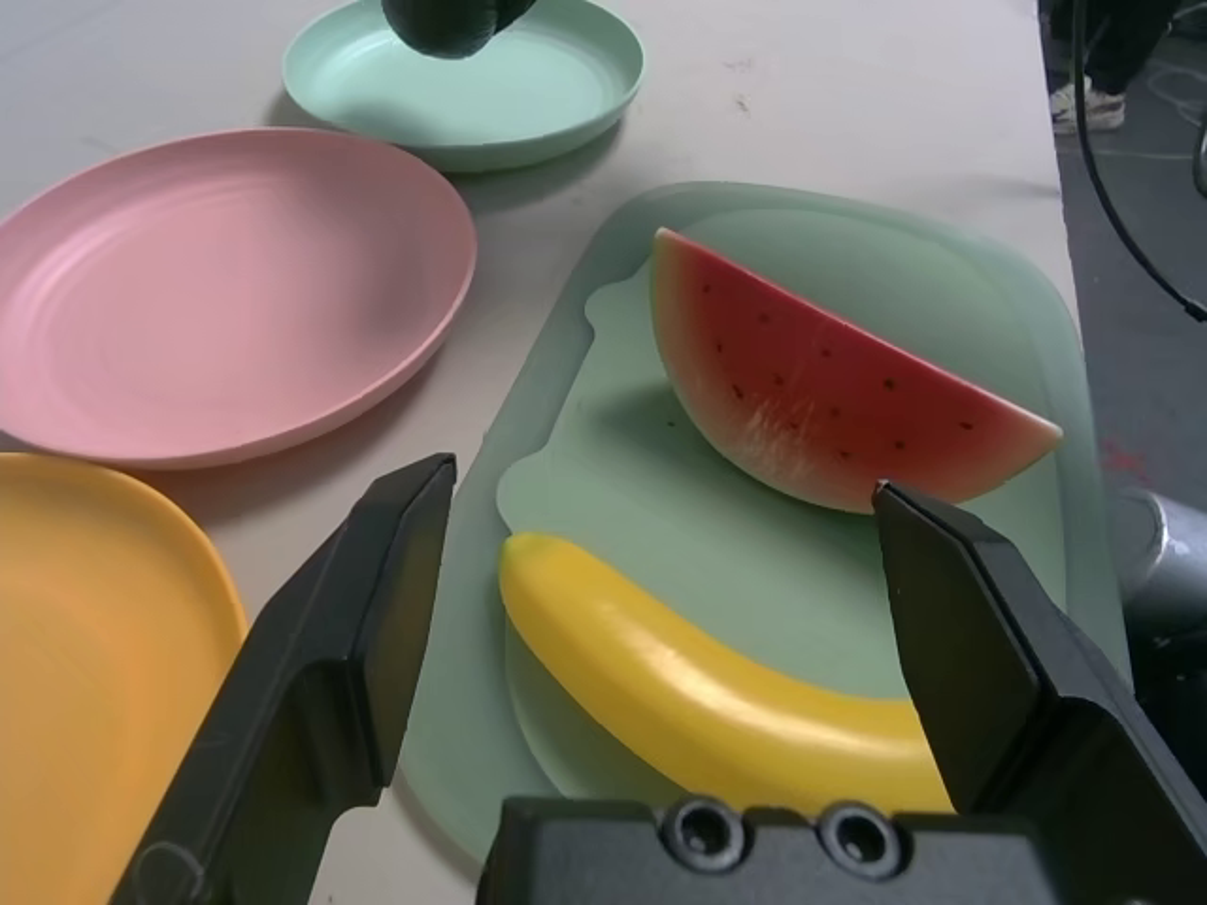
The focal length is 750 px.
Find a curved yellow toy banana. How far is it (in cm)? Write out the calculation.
Pixel: (730, 726)
Edge pixels: (677, 782), (737, 654)
Size in pixels = sqrt((737 - 677)**2 + (782 - 654)**2) = 141 px
True size ~ 3.3 cm
Distance from the camera = focal length * true size / size in pixels = 750 * 3.3 / 141 = 17.6 cm
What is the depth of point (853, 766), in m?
0.165
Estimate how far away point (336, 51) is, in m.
0.425
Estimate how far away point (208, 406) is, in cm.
26.4
